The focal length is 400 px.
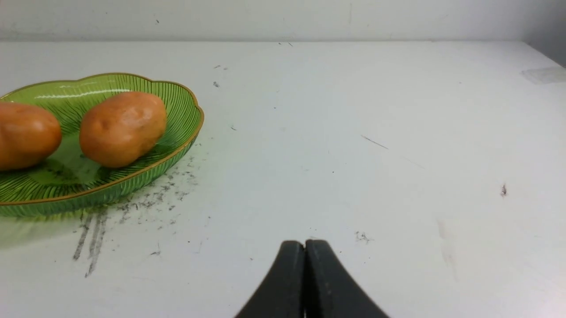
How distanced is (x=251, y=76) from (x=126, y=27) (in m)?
0.291

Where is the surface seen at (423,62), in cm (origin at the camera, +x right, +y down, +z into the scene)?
(21.1, -16.8, 64.6)

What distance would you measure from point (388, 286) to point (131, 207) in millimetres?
228

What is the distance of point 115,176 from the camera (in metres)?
0.392

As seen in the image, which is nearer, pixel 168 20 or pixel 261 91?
pixel 261 91

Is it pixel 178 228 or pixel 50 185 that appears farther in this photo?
pixel 50 185

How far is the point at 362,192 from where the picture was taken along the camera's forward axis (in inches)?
14.77

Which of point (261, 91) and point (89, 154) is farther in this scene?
point (261, 91)

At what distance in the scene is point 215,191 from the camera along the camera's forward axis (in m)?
0.375

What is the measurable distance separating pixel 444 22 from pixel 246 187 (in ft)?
1.738

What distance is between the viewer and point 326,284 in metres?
0.088

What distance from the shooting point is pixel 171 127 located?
45.3cm

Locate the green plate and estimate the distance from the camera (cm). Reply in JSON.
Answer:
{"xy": [111, 187], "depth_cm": 32.0}

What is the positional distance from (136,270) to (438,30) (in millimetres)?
649

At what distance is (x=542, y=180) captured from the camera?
1.285 feet

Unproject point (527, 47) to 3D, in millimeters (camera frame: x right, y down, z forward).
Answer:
(409, -208, 700)

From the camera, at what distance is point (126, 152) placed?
1.249 ft

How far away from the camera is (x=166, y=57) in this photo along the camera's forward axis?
0.659 m
